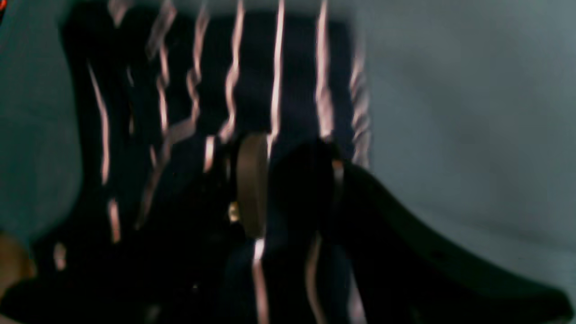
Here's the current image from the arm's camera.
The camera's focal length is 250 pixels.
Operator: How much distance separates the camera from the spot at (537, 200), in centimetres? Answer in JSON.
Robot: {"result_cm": 14.4}
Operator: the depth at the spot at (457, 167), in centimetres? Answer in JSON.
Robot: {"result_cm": 15.8}
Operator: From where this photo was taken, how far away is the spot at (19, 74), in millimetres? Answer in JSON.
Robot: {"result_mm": 298}
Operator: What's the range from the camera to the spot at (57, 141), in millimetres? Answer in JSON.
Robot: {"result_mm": 268}
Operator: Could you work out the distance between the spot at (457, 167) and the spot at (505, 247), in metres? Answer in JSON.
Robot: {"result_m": 0.053}
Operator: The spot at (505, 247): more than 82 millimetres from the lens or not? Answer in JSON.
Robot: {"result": true}
